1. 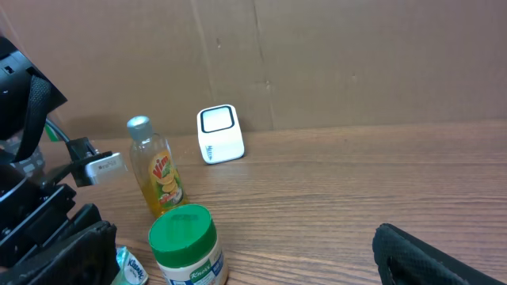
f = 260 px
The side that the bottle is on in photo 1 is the left.
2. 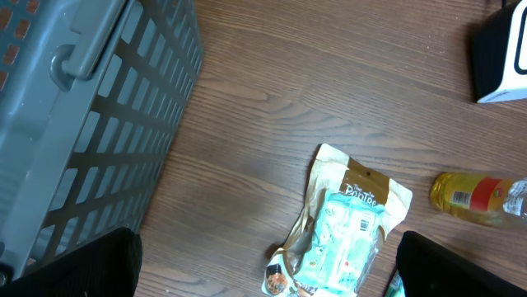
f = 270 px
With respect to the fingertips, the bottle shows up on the right side of the frame.
